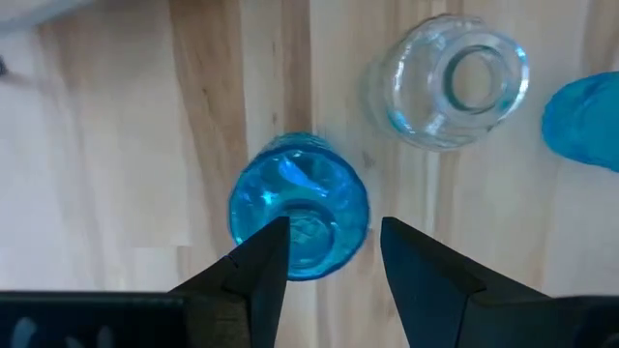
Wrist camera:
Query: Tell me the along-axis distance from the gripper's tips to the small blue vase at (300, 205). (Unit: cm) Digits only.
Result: 1.7
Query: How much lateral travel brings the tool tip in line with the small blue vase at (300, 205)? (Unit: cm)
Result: left: 1.5
